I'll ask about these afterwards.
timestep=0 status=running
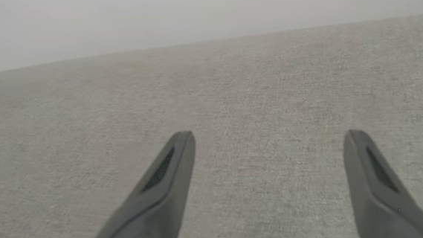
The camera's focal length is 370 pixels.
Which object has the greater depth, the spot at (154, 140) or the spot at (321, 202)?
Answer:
The farther one is the spot at (154, 140).
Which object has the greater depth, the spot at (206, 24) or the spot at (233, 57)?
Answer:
Probably the spot at (206, 24).
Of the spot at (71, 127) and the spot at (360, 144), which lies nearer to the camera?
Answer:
Going with the spot at (360, 144).
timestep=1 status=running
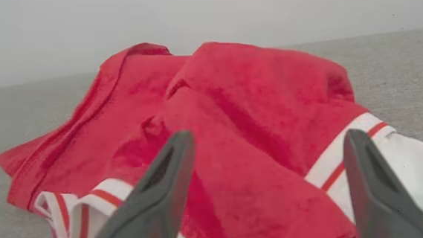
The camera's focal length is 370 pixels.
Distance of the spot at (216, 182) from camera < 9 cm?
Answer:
no
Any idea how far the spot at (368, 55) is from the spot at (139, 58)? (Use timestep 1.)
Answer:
That's roughly 20.9 cm.
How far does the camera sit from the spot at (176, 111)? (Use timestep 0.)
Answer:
The camera is 28.5 cm from the spot at (176, 111).
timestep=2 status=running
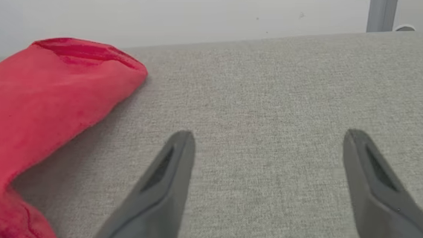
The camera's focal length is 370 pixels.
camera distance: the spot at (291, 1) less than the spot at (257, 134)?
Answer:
no
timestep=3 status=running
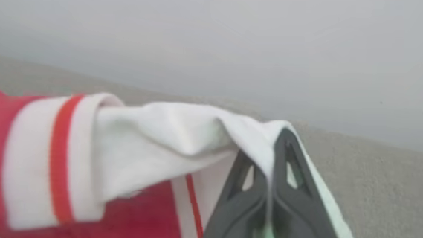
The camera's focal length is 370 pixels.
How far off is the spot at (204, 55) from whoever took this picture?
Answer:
About 51.8 cm from the camera.
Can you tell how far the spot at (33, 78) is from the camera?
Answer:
It's roughly 40.6 cm from the lens.
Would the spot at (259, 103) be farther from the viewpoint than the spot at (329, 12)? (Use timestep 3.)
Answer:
yes
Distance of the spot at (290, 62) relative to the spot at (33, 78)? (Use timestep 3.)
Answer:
Close to 30.3 cm.
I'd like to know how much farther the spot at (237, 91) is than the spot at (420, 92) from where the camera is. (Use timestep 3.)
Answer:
Roughly 8.1 cm.
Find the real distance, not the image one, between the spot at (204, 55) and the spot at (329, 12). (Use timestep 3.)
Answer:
approx 18.3 cm
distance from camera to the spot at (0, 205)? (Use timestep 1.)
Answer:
The spot at (0, 205) sits about 30.2 cm away.
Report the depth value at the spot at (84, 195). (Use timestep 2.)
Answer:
23.0 cm, roughly.
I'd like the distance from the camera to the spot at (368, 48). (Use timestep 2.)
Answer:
Roughly 33.3 cm from the viewpoint.
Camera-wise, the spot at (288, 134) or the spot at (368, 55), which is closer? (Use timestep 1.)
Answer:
It looks like the spot at (288, 134) is nearer.
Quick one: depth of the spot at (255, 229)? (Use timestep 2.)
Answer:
The spot at (255, 229) sits about 19.9 cm away.
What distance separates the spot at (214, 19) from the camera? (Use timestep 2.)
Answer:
About 50.9 cm from the camera.
